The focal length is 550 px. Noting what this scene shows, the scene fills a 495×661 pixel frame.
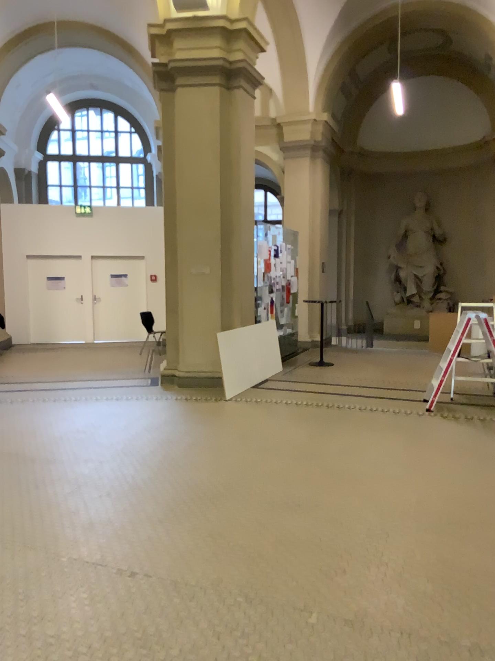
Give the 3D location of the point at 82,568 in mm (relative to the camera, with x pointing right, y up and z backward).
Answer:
(-857, -1234, -2812)

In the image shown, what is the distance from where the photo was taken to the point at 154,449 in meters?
4.66

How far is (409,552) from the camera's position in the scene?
2.96 metres

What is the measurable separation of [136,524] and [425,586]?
1.67 meters

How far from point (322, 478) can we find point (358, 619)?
65.5 inches

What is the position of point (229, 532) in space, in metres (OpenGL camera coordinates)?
(-0.11, -1.19, -3.19)

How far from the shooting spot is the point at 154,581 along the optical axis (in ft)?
8.82

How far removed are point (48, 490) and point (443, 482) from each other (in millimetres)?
2806

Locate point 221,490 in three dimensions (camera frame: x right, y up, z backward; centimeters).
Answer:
(-19, -113, -381)

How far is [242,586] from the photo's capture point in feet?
8.68

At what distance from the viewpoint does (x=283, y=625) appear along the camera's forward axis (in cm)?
237

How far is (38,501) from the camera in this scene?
143 inches

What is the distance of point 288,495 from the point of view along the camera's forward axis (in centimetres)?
372

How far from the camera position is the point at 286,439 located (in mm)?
4961

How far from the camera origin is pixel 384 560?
2.88 m
